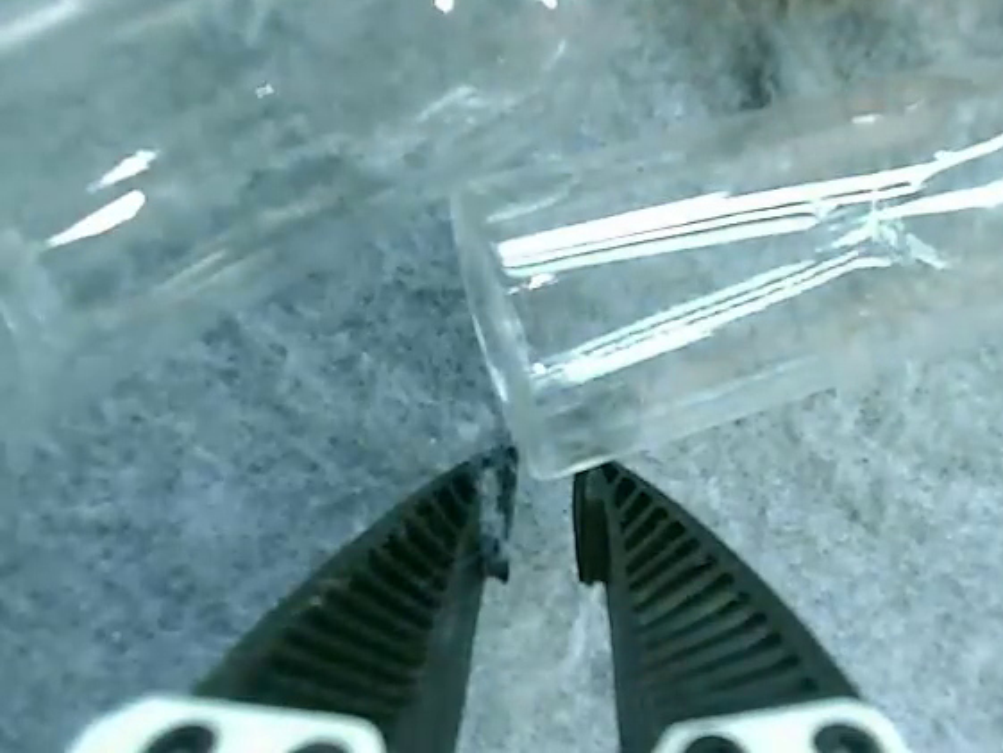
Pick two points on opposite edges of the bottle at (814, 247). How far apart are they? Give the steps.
Real size ≈ 5.0 cm
Opposite edges: (780, 107), (848, 383)
Size in pixels = √((848 − 780)² + (383 − 107)²) = 284 px
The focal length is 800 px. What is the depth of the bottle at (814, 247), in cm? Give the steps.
Distance = focal length × real size ÷ size in pixels = 800 × 5.0 ÷ 284 = 14.1 cm
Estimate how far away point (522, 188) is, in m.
0.132
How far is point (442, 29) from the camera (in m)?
0.132
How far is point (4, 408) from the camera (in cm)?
11.6
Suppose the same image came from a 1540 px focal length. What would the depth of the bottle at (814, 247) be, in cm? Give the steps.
Distance = focal length × real size ÷ size in pixels = 1540 × 5.0 ÷ 284 = 27.1 cm
